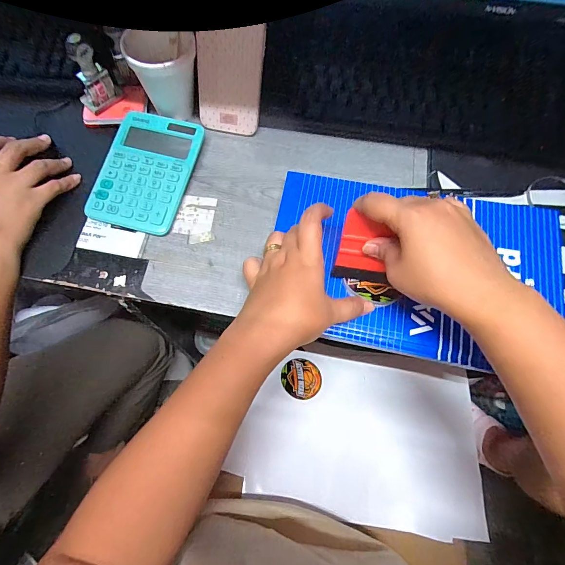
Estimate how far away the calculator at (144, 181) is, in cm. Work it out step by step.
Edges: (166, 117), (123, 229)
Physical size ≈ 14.2 cm
Apparent size = √((166 − 123)² + (229 − 117)²) = 120 px
Focal length ≈ 350 px
Depth = focal length × physical size ÷ apparent size = 350 × 14.2 ÷ 120 = 41.4 cm
